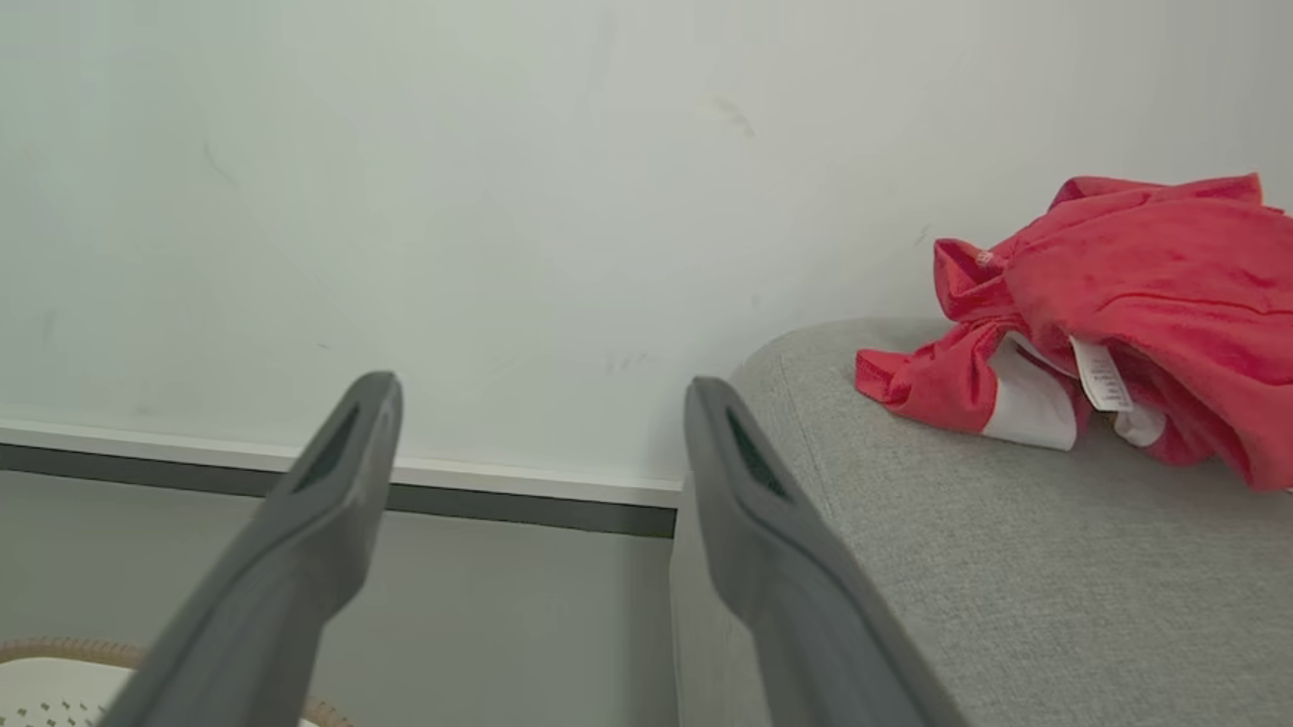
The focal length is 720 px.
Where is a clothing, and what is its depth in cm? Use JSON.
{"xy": [1190, 329], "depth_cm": 25.3}
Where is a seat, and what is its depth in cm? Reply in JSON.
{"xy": [1085, 632], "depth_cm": 24.7}
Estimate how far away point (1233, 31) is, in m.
0.478
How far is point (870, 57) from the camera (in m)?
0.517
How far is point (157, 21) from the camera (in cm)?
55.4
